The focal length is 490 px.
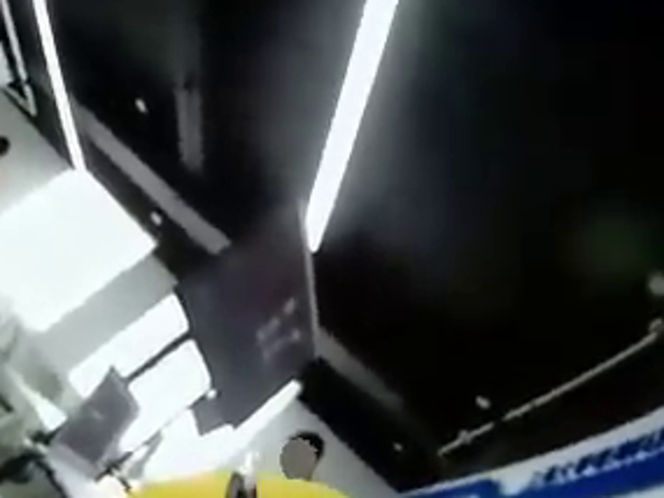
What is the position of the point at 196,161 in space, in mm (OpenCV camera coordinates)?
(-996, -652, 3541)

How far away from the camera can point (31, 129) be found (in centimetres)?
514.8

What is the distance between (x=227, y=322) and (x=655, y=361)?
85.07 inches

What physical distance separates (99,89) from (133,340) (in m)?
2.439

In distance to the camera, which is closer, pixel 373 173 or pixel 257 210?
pixel 373 173

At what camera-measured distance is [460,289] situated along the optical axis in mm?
2752

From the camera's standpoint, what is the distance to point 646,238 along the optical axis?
1819mm

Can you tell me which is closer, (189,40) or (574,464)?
(574,464)

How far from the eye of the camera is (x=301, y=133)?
2667 mm

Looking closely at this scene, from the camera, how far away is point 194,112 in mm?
3134

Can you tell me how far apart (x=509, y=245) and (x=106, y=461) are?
200.7 cm

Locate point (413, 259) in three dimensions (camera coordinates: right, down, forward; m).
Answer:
(0.477, 0.062, 2.855)

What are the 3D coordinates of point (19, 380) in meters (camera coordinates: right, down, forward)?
(-1.472, 0.653, 1.967)

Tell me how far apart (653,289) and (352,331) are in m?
2.281

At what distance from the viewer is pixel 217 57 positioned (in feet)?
8.700

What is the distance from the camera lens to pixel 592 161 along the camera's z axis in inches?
70.92

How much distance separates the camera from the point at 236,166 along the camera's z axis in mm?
3257

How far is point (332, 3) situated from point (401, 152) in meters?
0.813

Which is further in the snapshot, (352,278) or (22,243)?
(22,243)

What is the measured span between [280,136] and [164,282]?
275.7 centimetres

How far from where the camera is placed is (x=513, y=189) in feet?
7.038

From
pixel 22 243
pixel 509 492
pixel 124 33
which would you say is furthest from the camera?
pixel 22 243

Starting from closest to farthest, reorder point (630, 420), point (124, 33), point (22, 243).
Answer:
point (630, 420), point (124, 33), point (22, 243)
